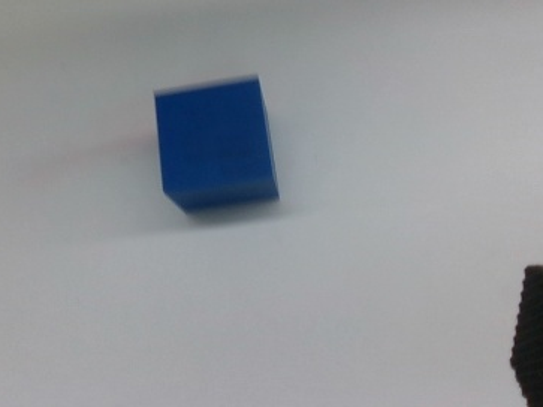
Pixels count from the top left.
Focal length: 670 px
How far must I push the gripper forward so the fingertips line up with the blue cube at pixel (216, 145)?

Still 18.7 cm.

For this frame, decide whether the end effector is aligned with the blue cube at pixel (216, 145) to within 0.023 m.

no

